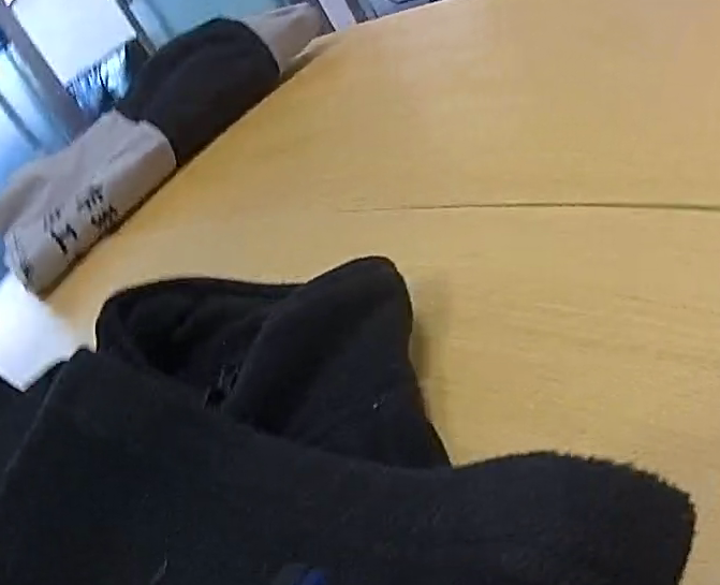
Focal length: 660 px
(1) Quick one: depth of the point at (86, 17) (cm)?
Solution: 254.0
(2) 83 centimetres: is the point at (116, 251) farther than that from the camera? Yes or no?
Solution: no
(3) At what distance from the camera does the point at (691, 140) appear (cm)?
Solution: 28.8
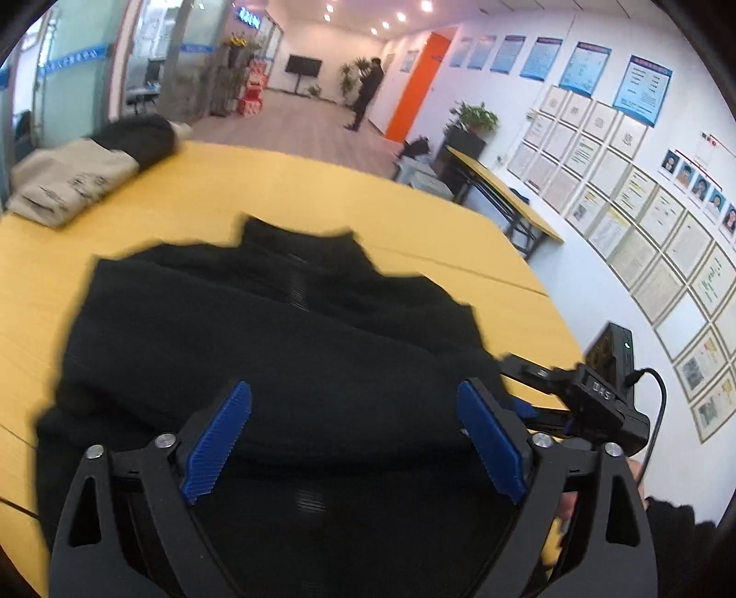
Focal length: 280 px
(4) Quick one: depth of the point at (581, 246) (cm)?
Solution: 139.6
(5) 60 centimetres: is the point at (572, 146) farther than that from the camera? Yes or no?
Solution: yes
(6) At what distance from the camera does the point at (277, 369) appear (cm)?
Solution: 23.8
